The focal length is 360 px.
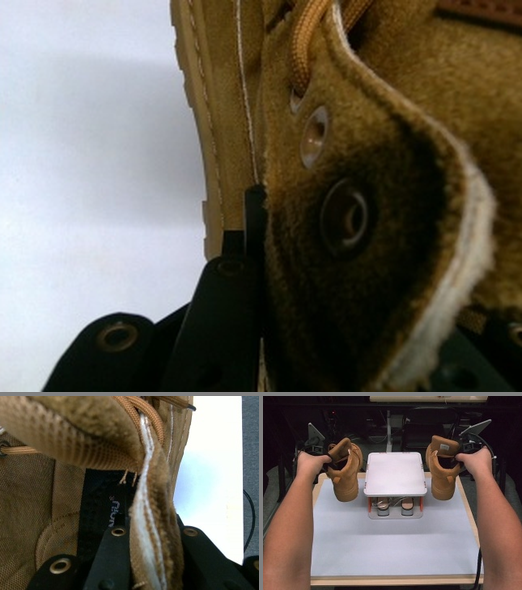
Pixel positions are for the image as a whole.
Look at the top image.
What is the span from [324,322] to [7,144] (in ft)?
1.068

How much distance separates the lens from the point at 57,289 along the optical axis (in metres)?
0.299

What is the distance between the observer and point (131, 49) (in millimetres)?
321

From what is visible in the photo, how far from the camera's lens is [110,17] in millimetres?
316

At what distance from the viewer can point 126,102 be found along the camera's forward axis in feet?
1.044

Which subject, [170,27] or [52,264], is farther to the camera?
[170,27]

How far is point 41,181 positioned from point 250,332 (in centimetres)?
29.9

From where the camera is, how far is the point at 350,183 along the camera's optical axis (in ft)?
0.214

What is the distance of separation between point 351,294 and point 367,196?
0.017 metres

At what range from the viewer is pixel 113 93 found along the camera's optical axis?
12.41 inches

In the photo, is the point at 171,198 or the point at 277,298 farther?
the point at 171,198

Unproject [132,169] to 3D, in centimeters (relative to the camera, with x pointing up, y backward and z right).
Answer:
(2.4, -31.9, -11.6)

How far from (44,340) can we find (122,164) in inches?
6.48

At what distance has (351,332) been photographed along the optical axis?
6.1cm

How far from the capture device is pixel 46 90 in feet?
0.983

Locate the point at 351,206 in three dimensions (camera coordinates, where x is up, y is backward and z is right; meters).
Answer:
(-0.002, -0.065, 0.016)

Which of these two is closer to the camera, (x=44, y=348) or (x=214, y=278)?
(x=214, y=278)
